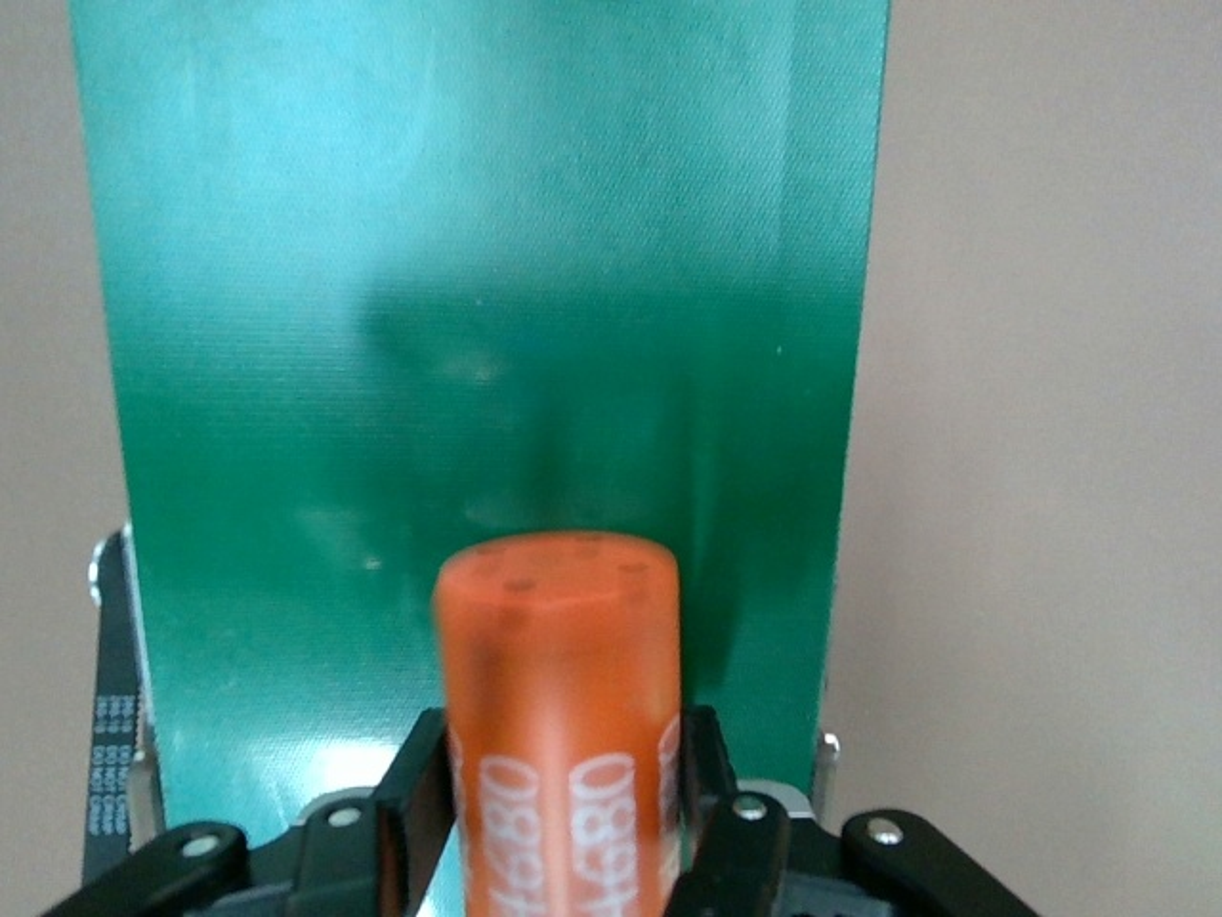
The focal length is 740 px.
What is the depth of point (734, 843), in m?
0.105
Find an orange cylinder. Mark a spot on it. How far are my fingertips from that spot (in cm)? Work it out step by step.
Where the fingertips would meet: at (570, 746), depth ≈ 16.4 cm
Orange cylinder: at (560, 726), depth ≈ 12.7 cm
Forward = object depth − fingertip depth = 12.7 − 16.4 = -3.7 cm
Right of the fingertips ≈ 0.1 cm
Down from the fingertips ≈ -1.7 cm
Total distance = √(forward² + right² + down²) = √((-3.7)² + 0.1² + (-1.7)²) = 4.1 cm
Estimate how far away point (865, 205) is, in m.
0.144
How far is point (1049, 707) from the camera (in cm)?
26.1
